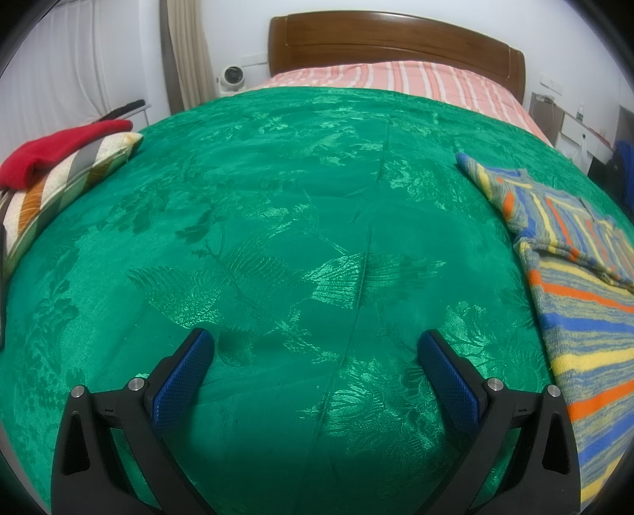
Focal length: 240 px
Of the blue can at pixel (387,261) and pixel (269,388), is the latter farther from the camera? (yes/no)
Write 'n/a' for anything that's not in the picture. n/a
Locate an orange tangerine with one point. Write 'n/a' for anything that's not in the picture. n/a
I need the actual distance from pixel (136,105) to the pink striped sheet at pixel (396,78), not the on-screen one. I need it in m. Write 'n/a' for anything that's not in the picture. It's about 2.058 metres.
Is the green bedspread at pixel (277,238) in excess of 0.08 metres from the lens? (yes/no)
Write 'n/a' for anything that's not in the picture. yes
